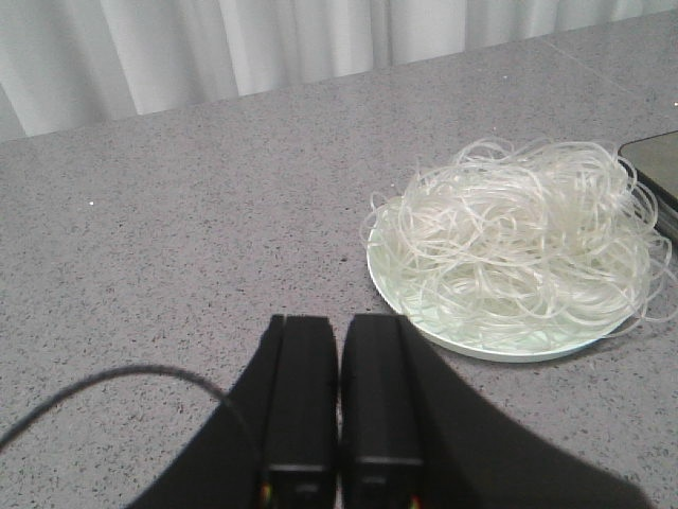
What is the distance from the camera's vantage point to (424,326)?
330 mm

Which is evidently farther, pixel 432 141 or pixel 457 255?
pixel 432 141

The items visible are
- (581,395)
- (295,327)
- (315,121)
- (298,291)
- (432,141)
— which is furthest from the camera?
(315,121)

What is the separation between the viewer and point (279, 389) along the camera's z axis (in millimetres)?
89

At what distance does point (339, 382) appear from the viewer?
10.1 cm

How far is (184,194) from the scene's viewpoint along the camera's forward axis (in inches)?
19.84

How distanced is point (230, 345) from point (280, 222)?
0.134 metres

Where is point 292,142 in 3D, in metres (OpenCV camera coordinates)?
(-0.051, -0.096, 0.562)

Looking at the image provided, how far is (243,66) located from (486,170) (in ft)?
1.379

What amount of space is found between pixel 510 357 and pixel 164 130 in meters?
0.472

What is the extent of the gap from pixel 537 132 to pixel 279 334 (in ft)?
1.605

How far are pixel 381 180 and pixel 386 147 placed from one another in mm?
62

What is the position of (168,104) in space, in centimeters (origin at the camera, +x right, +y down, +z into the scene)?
(-21.8, -16.1, 66.5)

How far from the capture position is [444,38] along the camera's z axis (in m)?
0.690

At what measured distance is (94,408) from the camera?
0.327 m

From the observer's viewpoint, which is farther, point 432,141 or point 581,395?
point 432,141

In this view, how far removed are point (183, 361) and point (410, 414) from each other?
29.2 cm

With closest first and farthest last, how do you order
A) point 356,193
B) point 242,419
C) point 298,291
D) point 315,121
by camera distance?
point 242,419 → point 298,291 → point 356,193 → point 315,121

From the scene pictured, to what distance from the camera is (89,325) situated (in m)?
0.383

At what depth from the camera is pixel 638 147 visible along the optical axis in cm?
42.1

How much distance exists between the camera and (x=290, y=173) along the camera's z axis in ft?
1.684

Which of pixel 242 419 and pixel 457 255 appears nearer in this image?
pixel 242 419

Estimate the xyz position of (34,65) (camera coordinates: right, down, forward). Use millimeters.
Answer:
(-347, -188, 595)
